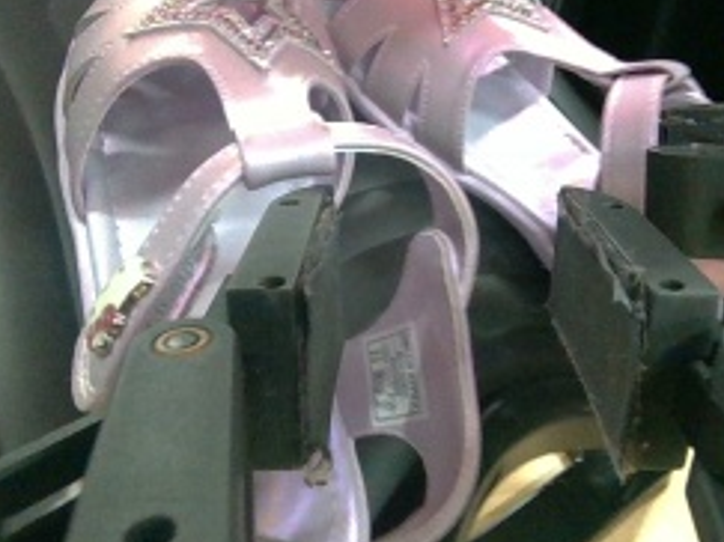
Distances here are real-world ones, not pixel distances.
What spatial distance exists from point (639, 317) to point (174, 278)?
6.3 cm

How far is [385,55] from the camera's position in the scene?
0.197 m

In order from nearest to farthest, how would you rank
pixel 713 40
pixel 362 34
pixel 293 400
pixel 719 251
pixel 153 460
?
1. pixel 153 460
2. pixel 293 400
3. pixel 719 251
4. pixel 362 34
5. pixel 713 40

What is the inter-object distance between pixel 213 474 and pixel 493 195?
0.530ft

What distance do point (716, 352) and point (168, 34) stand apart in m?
0.125

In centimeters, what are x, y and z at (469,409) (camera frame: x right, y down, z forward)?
(2.0, 2.5, 11.9)

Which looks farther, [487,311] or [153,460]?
[487,311]

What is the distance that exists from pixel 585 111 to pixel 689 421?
0.669ft

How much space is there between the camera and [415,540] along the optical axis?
0.106 m

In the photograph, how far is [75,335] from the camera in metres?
0.158

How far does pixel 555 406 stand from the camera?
0.176m

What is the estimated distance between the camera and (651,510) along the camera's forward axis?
282mm

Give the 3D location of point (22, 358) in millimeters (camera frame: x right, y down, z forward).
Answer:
(-75, 19, 149)

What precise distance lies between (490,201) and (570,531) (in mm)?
146

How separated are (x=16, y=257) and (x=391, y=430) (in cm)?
9.8

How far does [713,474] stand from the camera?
0.074m

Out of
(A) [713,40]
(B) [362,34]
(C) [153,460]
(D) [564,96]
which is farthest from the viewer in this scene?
(A) [713,40]

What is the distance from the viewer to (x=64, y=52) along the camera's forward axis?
0.605ft

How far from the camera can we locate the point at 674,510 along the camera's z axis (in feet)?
0.929

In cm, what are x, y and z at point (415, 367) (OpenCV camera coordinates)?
(1.1, 2.0, 13.5)

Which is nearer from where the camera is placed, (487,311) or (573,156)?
(487,311)

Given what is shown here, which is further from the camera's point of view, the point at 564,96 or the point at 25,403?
the point at 564,96

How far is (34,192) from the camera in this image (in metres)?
0.167
